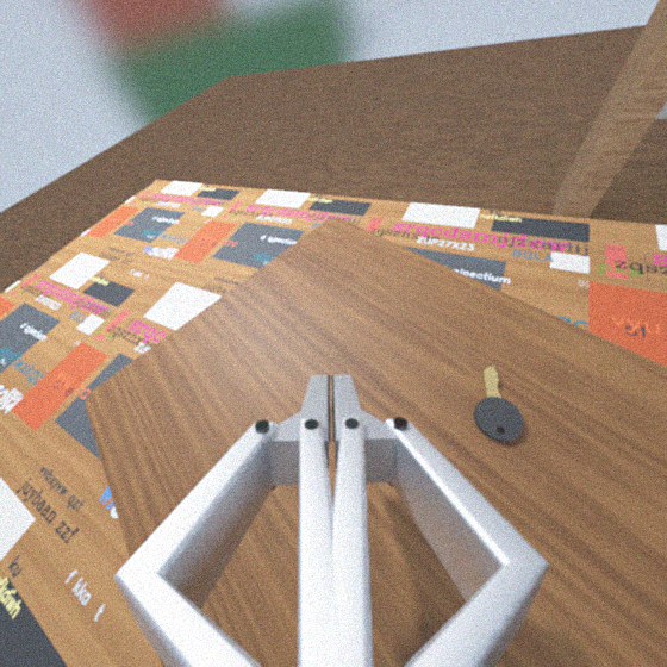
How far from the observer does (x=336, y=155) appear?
2.079m

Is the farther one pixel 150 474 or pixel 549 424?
pixel 150 474

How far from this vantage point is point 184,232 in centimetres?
31.4

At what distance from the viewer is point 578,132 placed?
5.418 feet

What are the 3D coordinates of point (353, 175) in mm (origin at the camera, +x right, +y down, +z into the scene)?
(139, -1120, 1857)

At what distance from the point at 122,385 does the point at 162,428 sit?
2.35 inches

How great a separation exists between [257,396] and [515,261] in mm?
215

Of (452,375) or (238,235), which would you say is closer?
(452,375)

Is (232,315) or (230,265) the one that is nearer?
(232,315)

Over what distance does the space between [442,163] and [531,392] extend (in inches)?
81.01

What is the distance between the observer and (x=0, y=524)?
0.525 feet

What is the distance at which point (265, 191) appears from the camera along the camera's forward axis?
0.335 meters

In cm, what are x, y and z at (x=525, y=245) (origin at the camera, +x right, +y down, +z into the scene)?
(15.3, -6.9, 20.8)

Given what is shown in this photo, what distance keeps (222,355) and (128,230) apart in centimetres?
27.8

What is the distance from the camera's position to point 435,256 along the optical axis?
219 mm

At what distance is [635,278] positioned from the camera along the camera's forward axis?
17.5 centimetres

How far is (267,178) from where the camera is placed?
2076mm
